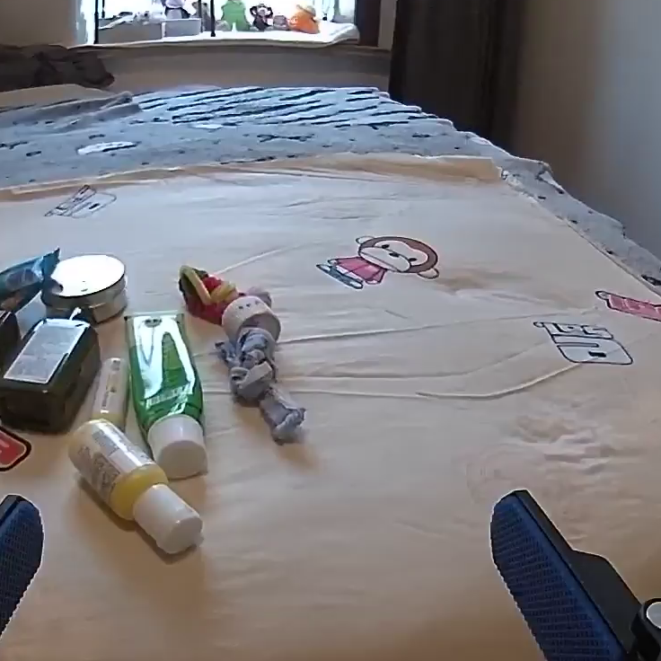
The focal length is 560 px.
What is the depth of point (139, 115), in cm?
103.8
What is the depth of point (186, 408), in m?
0.300
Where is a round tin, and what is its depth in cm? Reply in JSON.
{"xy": [86, 281], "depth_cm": 40.3}
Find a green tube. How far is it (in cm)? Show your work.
Pixel: (166, 391)
Edge pixels: (131, 398), (202, 393)
Size in pixels = sqrt((202 - 131)^2 + (398 - 393)^2) = 71 px
Real size ≈ 4.2 cm
Depth = focal length * real size / size in pixels = 560 * 4.2 / 71 = 33.1 cm
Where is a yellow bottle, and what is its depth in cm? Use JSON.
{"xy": [131, 484], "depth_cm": 24.7}
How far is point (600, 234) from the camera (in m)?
0.572
